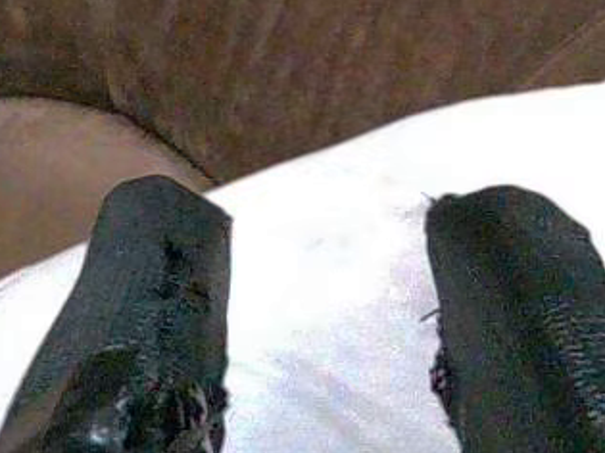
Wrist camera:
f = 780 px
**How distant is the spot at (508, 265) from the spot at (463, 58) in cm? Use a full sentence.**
As the crow flies, the spot at (463, 58) to the spot at (508, 265) is 37.3 cm.

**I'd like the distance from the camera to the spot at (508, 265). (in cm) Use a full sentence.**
Measured from the camera, the spot at (508, 265) is 8.0 cm away.

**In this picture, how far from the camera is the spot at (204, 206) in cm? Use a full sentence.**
The camera is separated from the spot at (204, 206) by 9.2 cm.

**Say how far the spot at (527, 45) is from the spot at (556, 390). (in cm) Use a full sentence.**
The estimated distance from the spot at (556, 390) to the spot at (527, 45) is 36.6 cm.

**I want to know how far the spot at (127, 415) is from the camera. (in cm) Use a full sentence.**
The spot at (127, 415) lies at roughly 6.2 cm from the camera.

